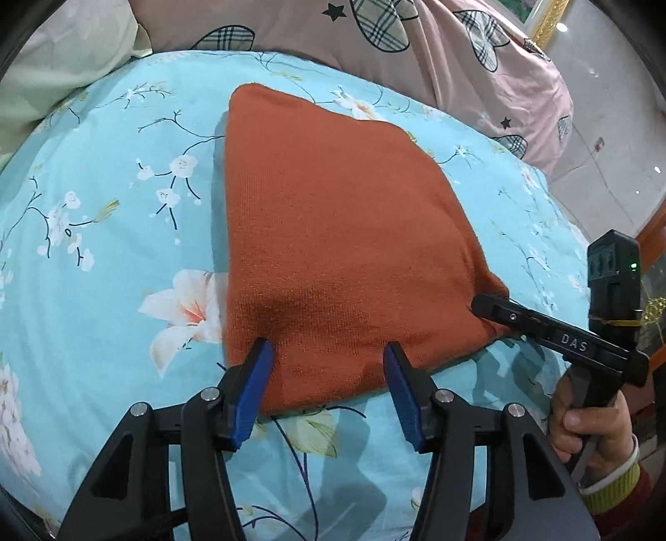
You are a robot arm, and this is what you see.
Query: What's the depth to the point at (255,304)?
Result: 11.7 centimetres
Query: Looking at this photo, what's the depth of the point at (166,175)?
Result: 17.1 centimetres
Query: What depth does the camera see the blue floral sheet @ (108,232) at? Write "NOT_FOUND" for anything that's not in the picture.
Result: 12.6 centimetres
